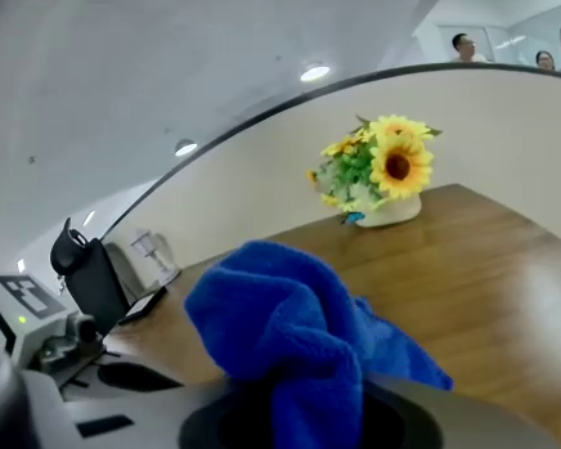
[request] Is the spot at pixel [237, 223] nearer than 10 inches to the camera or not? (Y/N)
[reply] N
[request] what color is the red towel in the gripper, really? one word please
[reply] blue
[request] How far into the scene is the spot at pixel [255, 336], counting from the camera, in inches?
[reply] 3
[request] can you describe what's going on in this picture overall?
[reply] a gripper is holding up a bunched piece of fabric over a brown wooden table, seen through a wide-angle lens. there's a planter of artificial-looking blooms on the table, plus a few dark items off to the left. behind a curved pale partition, two people are partly visible at the top right.
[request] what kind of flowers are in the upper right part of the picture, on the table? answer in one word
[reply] sunflowers
